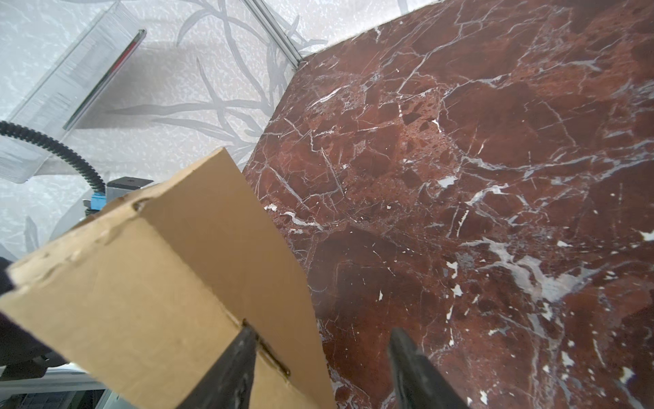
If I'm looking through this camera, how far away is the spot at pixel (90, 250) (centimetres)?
~7.1 centimetres
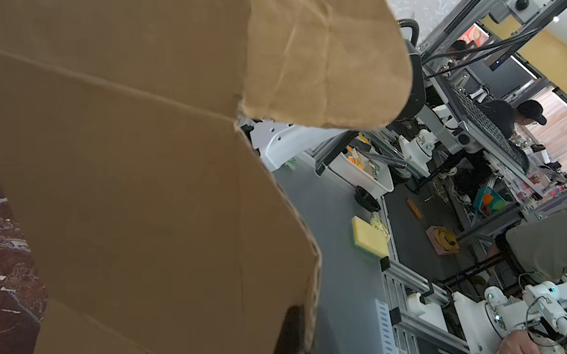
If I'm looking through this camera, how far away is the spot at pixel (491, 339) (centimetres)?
~84.9 centimetres
